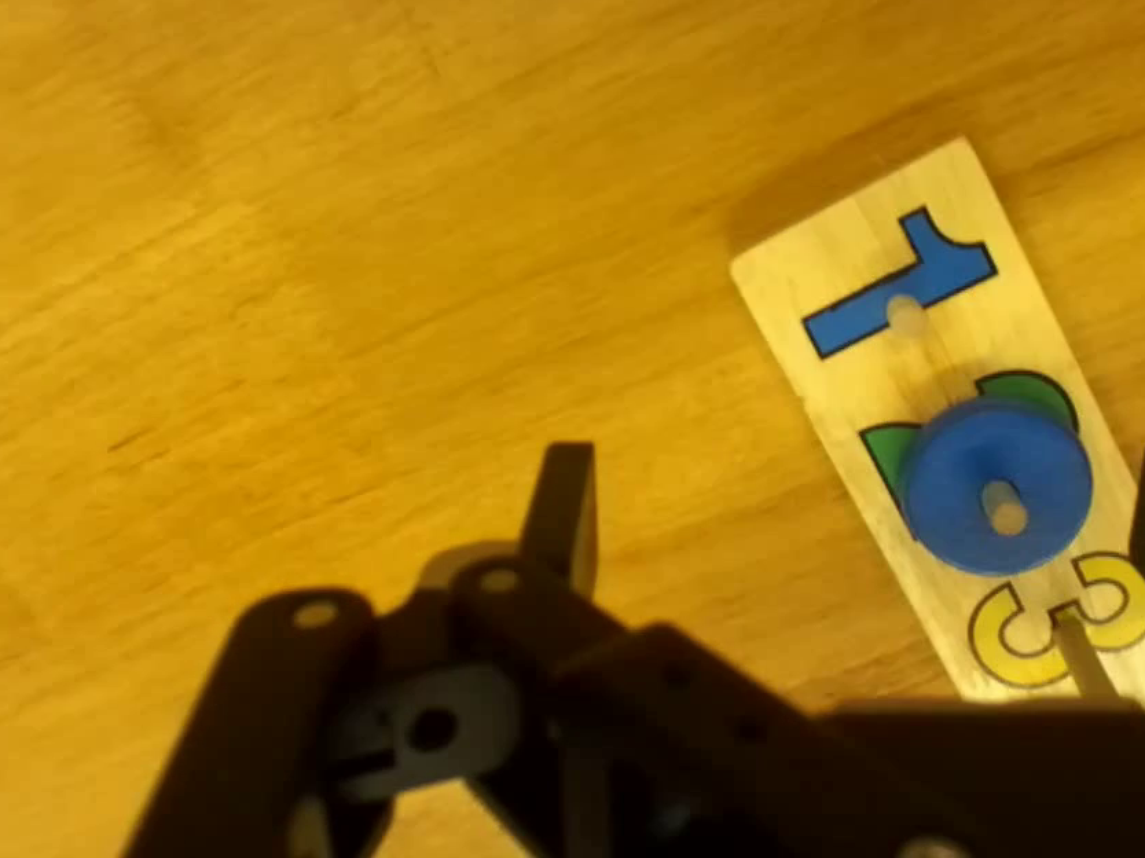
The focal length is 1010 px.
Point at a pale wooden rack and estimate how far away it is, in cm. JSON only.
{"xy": [826, 268], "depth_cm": 21.4}
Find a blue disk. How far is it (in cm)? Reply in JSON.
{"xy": [964, 499], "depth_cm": 21.4}
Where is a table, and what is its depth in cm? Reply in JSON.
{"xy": [223, 143], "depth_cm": 22.3}
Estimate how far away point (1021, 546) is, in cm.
21.6
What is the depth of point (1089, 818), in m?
0.083
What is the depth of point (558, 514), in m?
0.131
